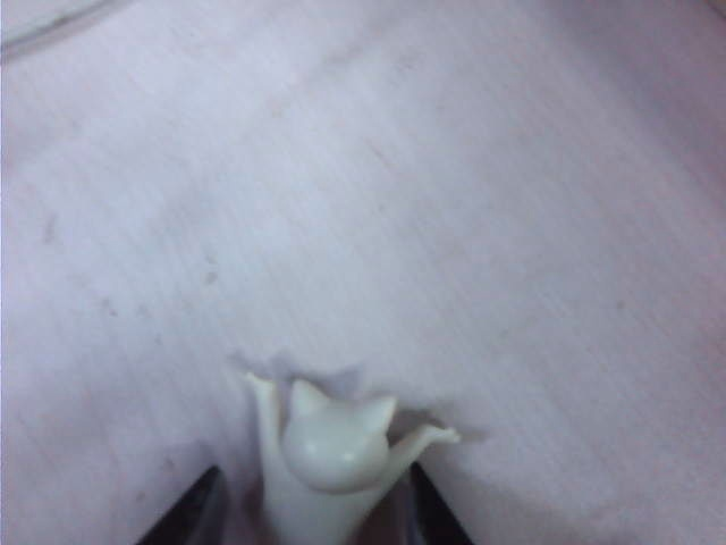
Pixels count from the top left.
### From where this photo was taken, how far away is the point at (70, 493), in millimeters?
109

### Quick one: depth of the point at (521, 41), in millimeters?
113

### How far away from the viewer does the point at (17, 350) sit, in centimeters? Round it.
12

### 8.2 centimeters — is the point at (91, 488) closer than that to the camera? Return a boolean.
false

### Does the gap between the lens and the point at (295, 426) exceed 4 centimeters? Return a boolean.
true

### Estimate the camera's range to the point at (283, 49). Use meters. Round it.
0.12

